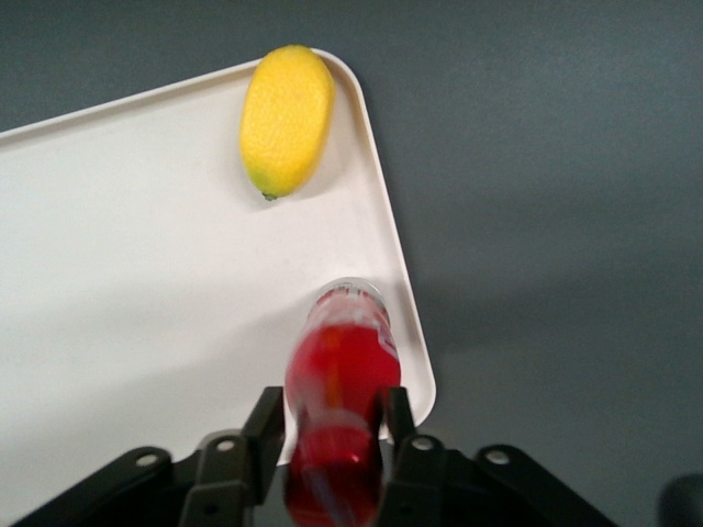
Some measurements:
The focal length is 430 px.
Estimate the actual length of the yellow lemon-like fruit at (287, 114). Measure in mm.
85 mm
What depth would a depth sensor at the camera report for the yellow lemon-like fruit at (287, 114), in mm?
213 mm
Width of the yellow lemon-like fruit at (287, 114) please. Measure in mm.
45 mm
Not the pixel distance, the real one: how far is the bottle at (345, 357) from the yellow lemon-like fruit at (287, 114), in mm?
127 mm
